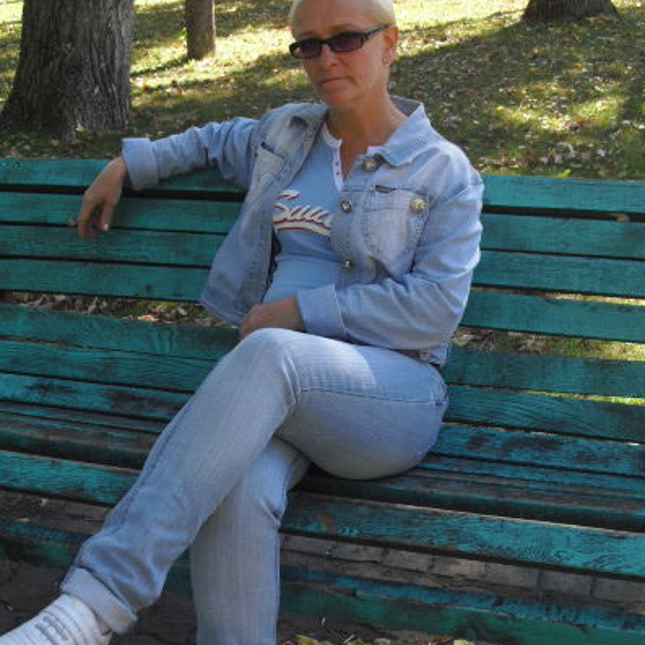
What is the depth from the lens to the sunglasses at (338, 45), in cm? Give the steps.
Edge pixels: (289, 45), (387, 28)
Real size across the line of sight ≈ 17.7 cm
Size in pixels = √((387 − 289)² + (45 − 28)²) = 99 px
Focal length ≈ 1080 px
Depth = focal length × real size ÷ size in pixels = 1080 × 17.7 ÷ 99 = 193.1 cm
